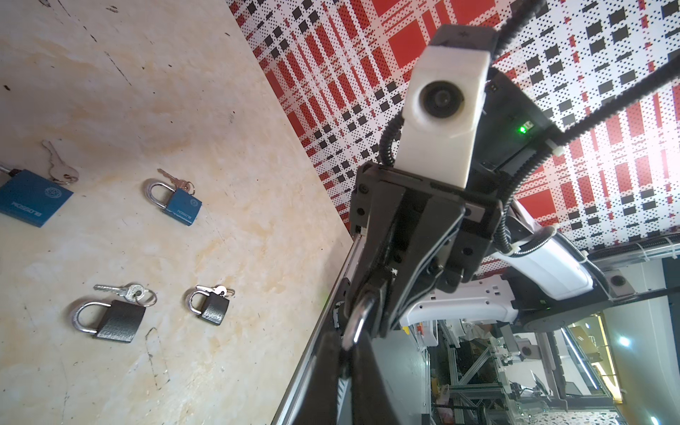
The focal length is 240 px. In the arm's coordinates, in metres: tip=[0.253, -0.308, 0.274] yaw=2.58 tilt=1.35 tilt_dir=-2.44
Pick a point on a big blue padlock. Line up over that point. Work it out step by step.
Big blue padlock: pixel (182, 207)
Spot straight below the gripper: (96, 403)
Offset right in the image ≈ -0.020 m (as if seen from straight overhead; perspective puts the point's pixel right of the landing spot)
Offset up in the image ≈ 0.188 m
Image right, in the arm's axes = (cos(yaw), sin(yaw)) = (cos(2.58), sin(2.58)) = (-0.846, 0.533)
Image up, in the arm's axes = (-sin(yaw), cos(yaw)) = (-0.533, -0.846)
Move = offset right · image right + offset up · image up = -0.020 · (-0.846, 0.533) + 0.188 · (-0.533, -0.846) = (-0.083, -0.170) m
New position = tip + move = (0.253, -0.308) + (-0.083, -0.170) = (0.170, -0.478) m
Length of the move = √((-0.083)² + (-0.170)²) = 0.189 m
Lined up before the move (within 0.02 m)? 0.189 ≥ 0.02, so no
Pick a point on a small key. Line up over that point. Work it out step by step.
Small key: pixel (182, 185)
Spot straight below the gripper: (96, 403)
Offset right in the image ≈ -0.031 m (as if seen from straight overhead; perspective puts the point's pixel right of the landing spot)
Offset up in the image ≈ 0.226 m
Image right, in the arm's axes = (cos(yaw), sin(yaw)) = (cos(2.58), sin(2.58)) = (-0.846, 0.533)
Image up, in the arm's axes = (-sin(yaw), cos(yaw)) = (-0.533, -0.846)
Move = offset right · image right + offset up · image up = -0.031 · (-0.846, 0.533) + 0.226 · (-0.533, -0.846) = (-0.094, -0.208) m
New position = tip + move = (0.253, -0.308) + (-0.094, -0.208) = (0.159, -0.516) m
Length of the move = √((-0.094)² + (-0.208)²) = 0.228 m
Lined up before the move (within 0.02 m)? 0.228 ≥ 0.02, so no
